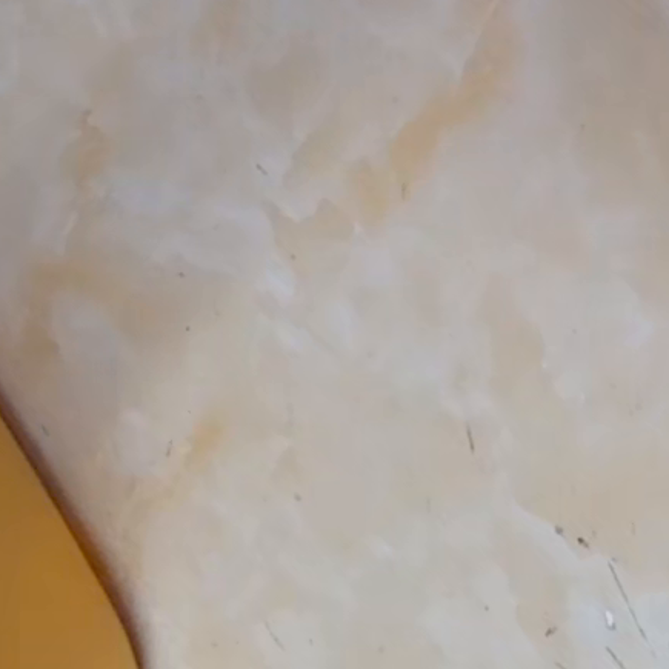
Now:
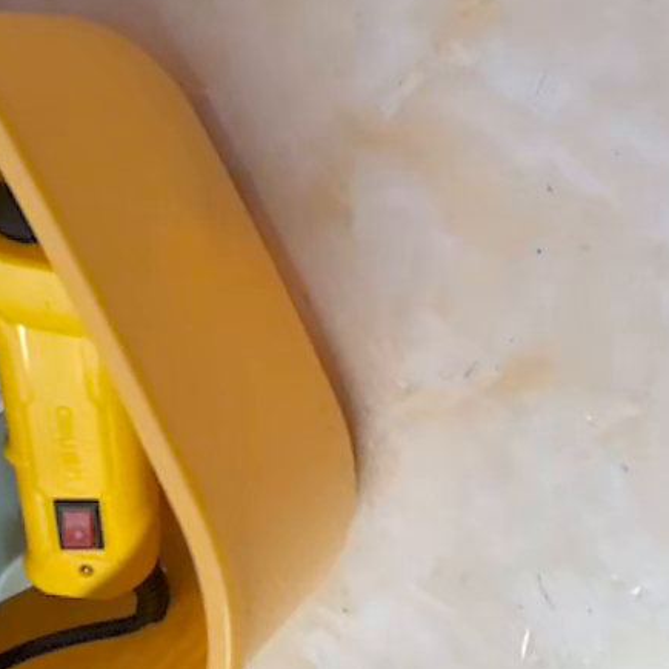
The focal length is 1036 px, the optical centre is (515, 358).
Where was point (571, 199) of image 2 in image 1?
[195, 277]
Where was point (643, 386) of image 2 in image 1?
[287, 418]
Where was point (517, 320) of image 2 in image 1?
[187, 393]
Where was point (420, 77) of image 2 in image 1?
[74, 216]
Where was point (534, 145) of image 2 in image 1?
[159, 242]
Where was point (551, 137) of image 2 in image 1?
[169, 232]
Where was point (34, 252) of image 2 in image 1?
moved
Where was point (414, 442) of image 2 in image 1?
[147, 529]
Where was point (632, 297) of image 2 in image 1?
[258, 343]
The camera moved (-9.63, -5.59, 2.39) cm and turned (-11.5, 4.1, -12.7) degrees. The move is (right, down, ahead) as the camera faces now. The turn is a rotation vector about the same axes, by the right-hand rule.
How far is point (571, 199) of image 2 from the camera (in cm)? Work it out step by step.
In image 1: (195, 277)
Lens distortion: small, but non-square pixels can throw off triangulation
Estimated depth ≈ 21.4 cm
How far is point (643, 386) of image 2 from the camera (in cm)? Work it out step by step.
In image 1: (287, 418)
Lens distortion: small
Corrected for the turn = (287, 418) rotated by (11.5, -4.1, 12.7) degrees = (220, 148)
Disparity in x = 220 - 643 = -423 px
Pixels from centre = 220 - 515 = -295 px
Depth = (focal length * move right - pixels from centre * move ahead) / disparity = (1036 * (-9.63) - (-295) * 2.39) / (-423) = (-9976.68 - (-705.05)) / (-423) = -9271.63 / (-423) = 21.9 cm
